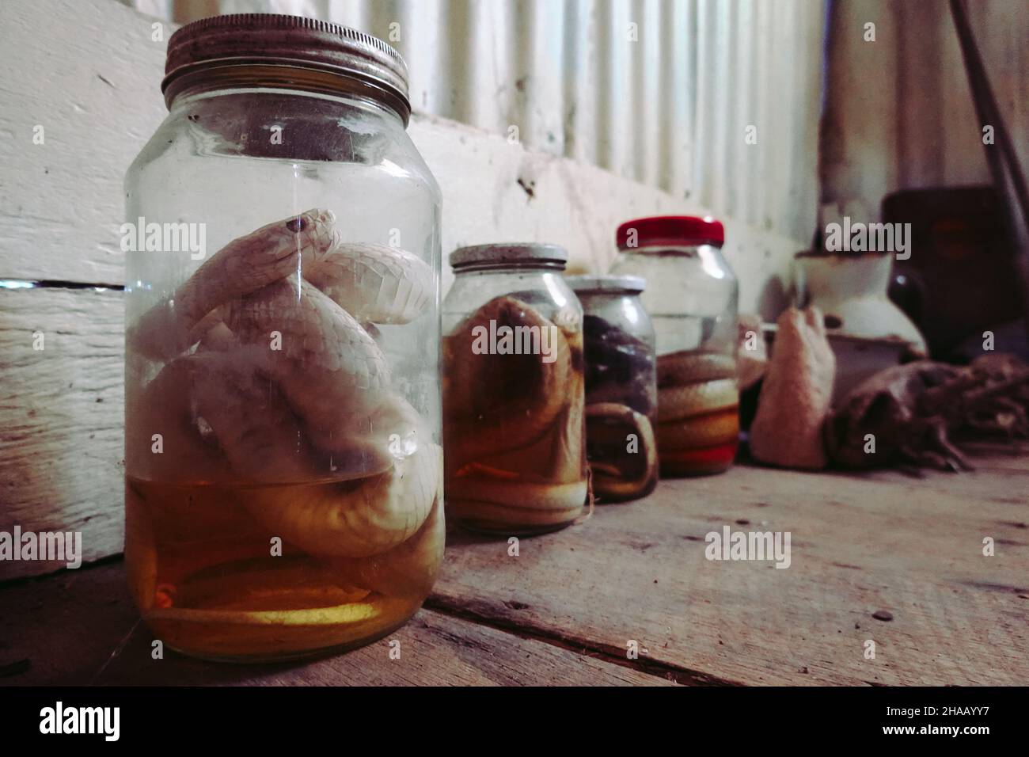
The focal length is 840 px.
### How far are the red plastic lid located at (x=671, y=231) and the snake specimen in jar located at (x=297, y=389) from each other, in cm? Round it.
approximately 48 cm

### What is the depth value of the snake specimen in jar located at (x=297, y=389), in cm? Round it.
approximately 32 cm

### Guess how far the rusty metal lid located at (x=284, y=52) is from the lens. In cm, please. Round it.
approximately 32 cm

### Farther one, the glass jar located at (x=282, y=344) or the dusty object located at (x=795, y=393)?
the dusty object

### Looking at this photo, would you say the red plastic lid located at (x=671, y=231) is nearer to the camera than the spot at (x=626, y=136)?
yep

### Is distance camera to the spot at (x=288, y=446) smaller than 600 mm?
yep

